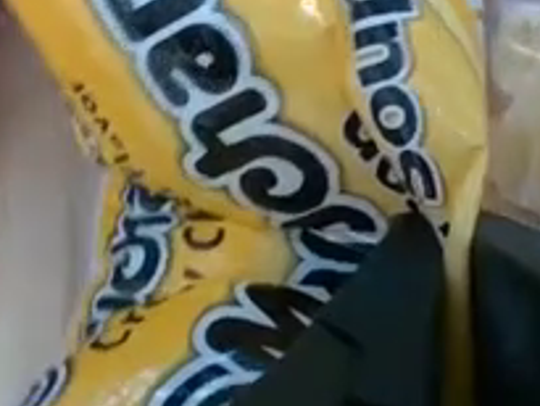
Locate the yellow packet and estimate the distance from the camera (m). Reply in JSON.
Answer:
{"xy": [383, 127], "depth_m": 0.103}

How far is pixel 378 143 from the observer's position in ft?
0.34

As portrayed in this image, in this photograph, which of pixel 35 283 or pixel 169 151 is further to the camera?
pixel 35 283

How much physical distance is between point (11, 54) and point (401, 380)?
0.12 m

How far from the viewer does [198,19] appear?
10.9 centimetres

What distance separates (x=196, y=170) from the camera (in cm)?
11.1

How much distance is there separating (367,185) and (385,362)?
0.04 meters

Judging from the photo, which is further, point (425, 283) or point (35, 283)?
point (35, 283)

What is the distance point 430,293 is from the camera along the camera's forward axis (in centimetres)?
8.1

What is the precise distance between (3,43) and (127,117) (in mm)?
59

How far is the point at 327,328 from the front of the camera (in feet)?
0.25

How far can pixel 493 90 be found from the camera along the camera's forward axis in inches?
4.32

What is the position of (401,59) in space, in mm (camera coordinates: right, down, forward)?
(16, -18, 103)

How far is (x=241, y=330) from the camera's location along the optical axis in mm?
103

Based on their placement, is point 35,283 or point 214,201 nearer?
point 214,201

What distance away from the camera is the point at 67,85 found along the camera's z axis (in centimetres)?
11.6

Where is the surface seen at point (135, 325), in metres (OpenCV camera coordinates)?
(-0.016, 0.015, 0.109)
